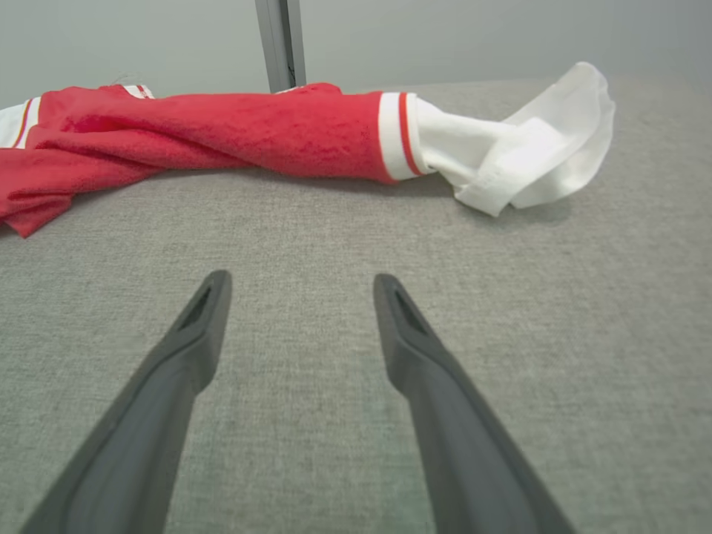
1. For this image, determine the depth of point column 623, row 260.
~6.4 inches
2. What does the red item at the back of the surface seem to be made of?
Soft fabric
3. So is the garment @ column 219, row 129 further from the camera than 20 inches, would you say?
no
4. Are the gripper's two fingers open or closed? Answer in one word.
Open
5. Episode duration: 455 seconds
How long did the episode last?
455 seconds
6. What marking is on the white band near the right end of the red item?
A thin red stripe runs along the white band.
